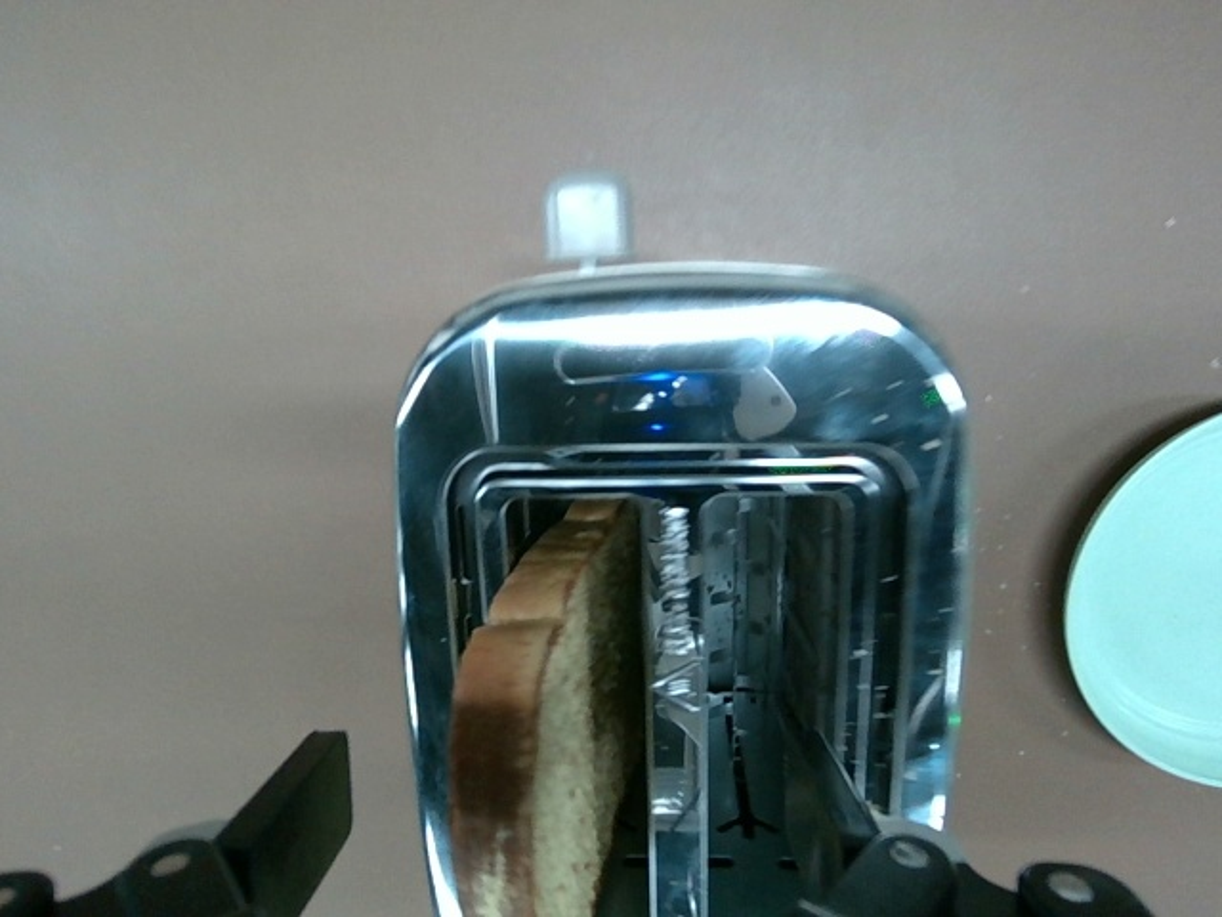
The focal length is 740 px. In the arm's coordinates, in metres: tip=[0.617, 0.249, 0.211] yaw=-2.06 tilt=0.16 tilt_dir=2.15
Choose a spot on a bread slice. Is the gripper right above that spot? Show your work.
Bread slice: pixel (548, 721)
Spot straight below the gripper: (585, 682)
Offset right in the picture ≈ -0.005 m
Offset up in the picture ≈ 0.004 m
Picture right, in the arm's axes = (cos(yaw), sin(yaw)) = (cos(-2.06), sin(-2.06)) = (-0.470, -0.883)
Picture up, in the arm's axes = (-sin(yaw), cos(yaw)) = (0.883, -0.470)
Move = offset right × picture right + offset up × picture up = -0.005 × (-0.470, -0.883) + 0.004 × (0.883, -0.470) = (0.006, 0.003) m
New position = tip + move = (0.617, 0.249) + (0.006, 0.003) = (0.623, 0.252) m
Length of the move = √(0.006² + 0.003²) = 0.007 m
Lined up (within 0.02 m)? 0.007 < 0.02, so yes
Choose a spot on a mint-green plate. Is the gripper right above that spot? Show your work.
Mint-green plate: pixel (1142, 600)
Spot straight below the gripper: (585, 682)
Offset right in the picture ≈ 0.256 m
Offset up in the picture ≈ -0.057 m (measured parallel to the ground, though from here the point appears above the landing spot)
Picture right, in the arm's axes = (cos(yaw), sin(yaw)) = (cos(-2.06), sin(-2.06)) = (-0.470, -0.883)
Picture up, in the arm's axes = (-sin(yaw), cos(yaw)) = (0.883, -0.470)
Move = offset right × picture right + offset up × picture up = 0.256 × (-0.470, -0.883) + (-0.057) × (0.883, -0.470) = (-0.171, -0.199) m
New position = tip + move = (0.617, 0.249) + (-0.171, -0.199) = (0.446, 0.050) m
Length of the move = √((-0.171)² + (-0.199)²) = 0.262 m
Lined up (within 0.02 m)? 0.262 ≥ 0.02, so no
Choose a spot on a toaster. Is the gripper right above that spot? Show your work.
Toaster: pixel (774, 411)
Spot straight below the gripper: (585, 682)
Offset right in the picture ≈ 0.048 m
Offset up in the picture ≈ 0.070 m
Picture right, in the arm's axes = (cos(yaw), sin(yaw)) = (cos(-2.06), sin(-2.06)) = (-0.470, -0.883)
Picture up, in the arm's axes = (-sin(yaw), cos(yaw)) = (0.883, -0.470)
Move = offset right × picture right + offset up × picture up = 0.048 × (-0.470, -0.883) + 0.070 × (0.883, -0.470) = (0.039, -0.075) m
New position = tip + move = (0.617, 0.249) + (0.039, -0.075) = (0.656, 0.174) m
Length of the move = √(0.039² + (-0.075)²) = 0.085 m
Lined up (within 0.02 m)? 0.085 ≥ 0.02, so no
